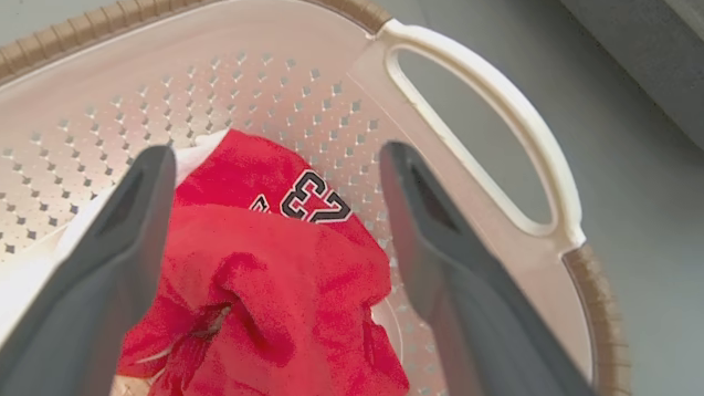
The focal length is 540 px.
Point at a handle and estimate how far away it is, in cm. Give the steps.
Pixel: (403, 37)
Endpoints: (403, 23), (584, 236)
Apparent size = sqrt((584 - 403)^2 + (236 - 23)^2) = 280 px
Actual size: about 10.6 cm
Distance = focal length * actual size / apparent size = 540 * 10.6 / 280 = 20.4 cm
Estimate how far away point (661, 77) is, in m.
0.36
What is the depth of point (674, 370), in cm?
35.2
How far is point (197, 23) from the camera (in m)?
0.24
